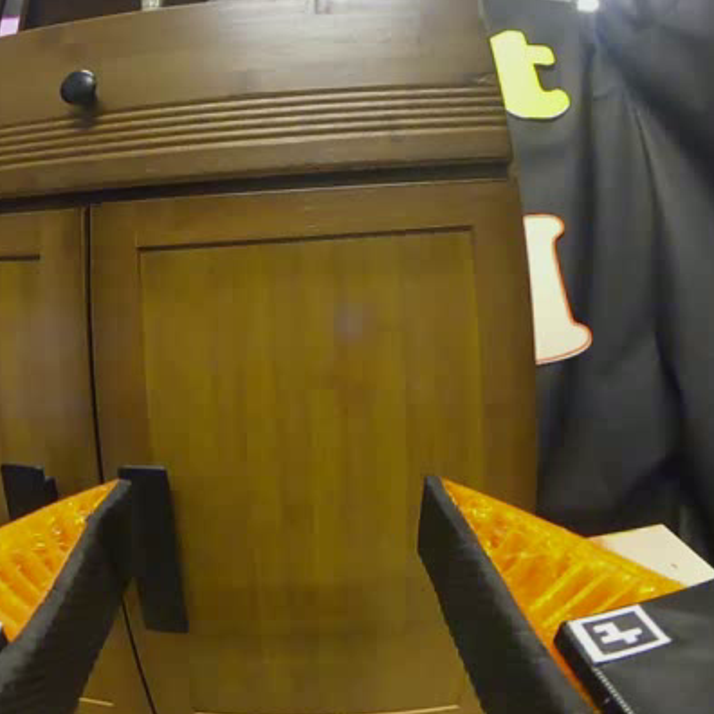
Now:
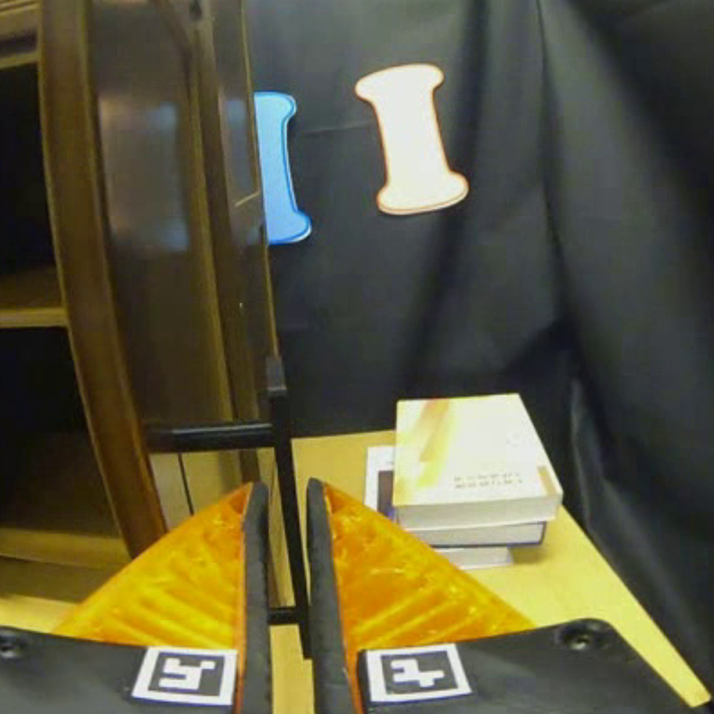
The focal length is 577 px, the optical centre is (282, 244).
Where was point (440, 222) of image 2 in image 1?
[562, 370]
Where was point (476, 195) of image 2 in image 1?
[595, 343]
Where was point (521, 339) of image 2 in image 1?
[632, 476]
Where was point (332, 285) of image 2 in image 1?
hidden
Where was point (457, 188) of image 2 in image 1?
[582, 338]
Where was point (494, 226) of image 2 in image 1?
[608, 371]
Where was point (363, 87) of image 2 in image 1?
hidden
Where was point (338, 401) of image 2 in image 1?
hidden
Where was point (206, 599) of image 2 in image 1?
on the gripper
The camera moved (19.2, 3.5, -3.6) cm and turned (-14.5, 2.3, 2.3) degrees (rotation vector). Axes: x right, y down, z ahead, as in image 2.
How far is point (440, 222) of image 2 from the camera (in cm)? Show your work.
In image 1: (562, 370)
Lens distortion: too large to triangulate
Depth by eye ≈ 112.9 cm
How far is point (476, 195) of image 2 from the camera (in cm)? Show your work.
In image 1: (595, 343)
Lens distortion: too large to triangulate
Depth by eye ≈ 112.4 cm
